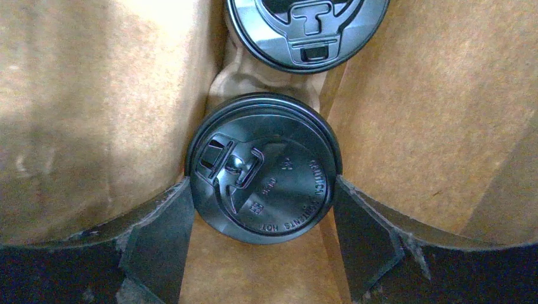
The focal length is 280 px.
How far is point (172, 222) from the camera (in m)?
0.11
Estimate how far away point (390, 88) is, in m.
0.17
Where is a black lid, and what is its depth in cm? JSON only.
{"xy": [264, 161], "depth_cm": 13.9}
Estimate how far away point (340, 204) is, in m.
0.13
